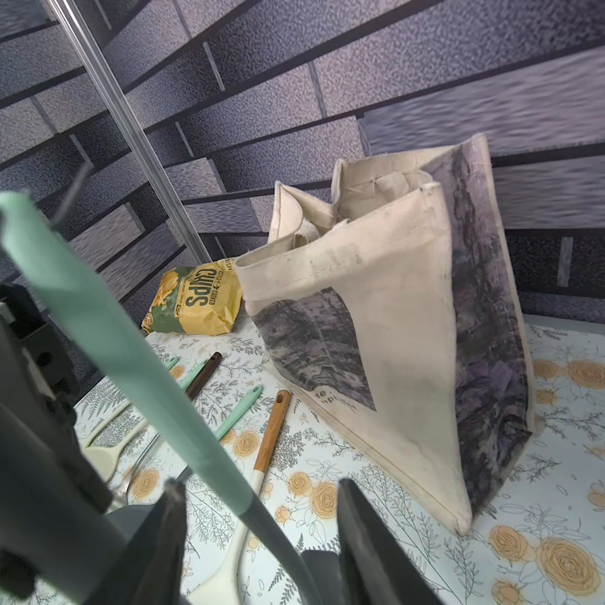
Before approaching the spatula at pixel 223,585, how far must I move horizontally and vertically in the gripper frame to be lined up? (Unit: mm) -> Left 40 mm and down 350 mm
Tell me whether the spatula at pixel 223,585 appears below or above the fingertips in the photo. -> Below
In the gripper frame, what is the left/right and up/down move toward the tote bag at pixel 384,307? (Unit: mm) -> Right 106 mm and down 42 mm
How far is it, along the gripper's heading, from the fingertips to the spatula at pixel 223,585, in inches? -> 5.9 in
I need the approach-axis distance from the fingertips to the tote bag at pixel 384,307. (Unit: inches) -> 7.6 in
